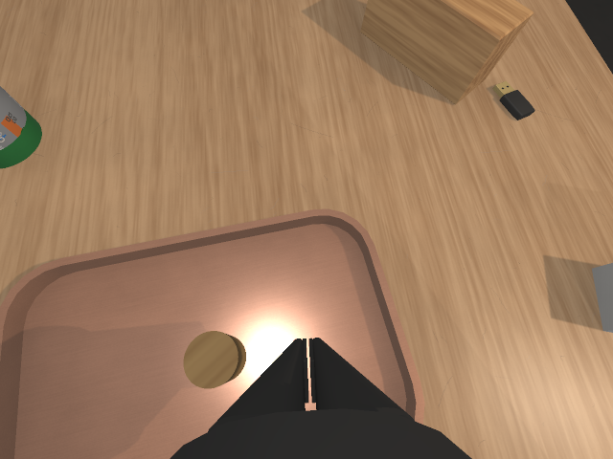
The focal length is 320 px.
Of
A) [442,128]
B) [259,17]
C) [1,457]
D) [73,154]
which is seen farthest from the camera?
[259,17]

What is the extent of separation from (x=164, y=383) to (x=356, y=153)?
193 millimetres

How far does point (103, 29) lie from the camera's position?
0.266m

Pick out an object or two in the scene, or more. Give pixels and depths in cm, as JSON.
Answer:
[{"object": "cylinder", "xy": [214, 360], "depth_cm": 14.4}, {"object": "plug", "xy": [513, 100], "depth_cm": 25.7}, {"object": "block", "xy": [445, 37], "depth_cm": 23.1}, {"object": "tray", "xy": [154, 299], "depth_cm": 18.5}]

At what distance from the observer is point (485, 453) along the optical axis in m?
0.170

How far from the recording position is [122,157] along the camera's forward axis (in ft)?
0.728

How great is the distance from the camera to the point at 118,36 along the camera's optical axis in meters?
0.264

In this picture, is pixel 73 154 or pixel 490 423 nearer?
pixel 490 423

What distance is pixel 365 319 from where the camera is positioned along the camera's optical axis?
0.189 meters

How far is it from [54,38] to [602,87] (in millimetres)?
471

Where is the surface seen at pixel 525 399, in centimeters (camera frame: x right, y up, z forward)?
(12.6, -9.8, 18.1)

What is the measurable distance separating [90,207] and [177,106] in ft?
0.317

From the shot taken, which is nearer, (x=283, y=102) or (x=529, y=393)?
(x=529, y=393)

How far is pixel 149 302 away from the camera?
0.184 meters

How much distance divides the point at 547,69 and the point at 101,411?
419 millimetres

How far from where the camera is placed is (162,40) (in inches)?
10.46

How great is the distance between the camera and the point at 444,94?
10.25 inches

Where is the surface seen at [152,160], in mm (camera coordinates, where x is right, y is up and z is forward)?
(-108, 49, 223)
